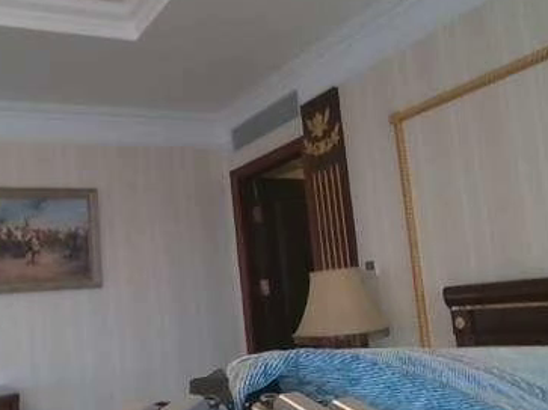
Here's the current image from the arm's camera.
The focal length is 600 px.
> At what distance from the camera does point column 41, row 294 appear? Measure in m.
That's 3.29 meters.
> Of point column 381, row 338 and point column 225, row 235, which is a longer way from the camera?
Point column 225, row 235, I'd say.
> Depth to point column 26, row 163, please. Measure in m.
3.40 meters or so.
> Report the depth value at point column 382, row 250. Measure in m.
Point column 382, row 250 sits about 2.92 meters away.
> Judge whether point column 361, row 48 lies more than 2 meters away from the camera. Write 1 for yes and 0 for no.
1
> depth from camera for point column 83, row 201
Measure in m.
That's 3.54 meters.
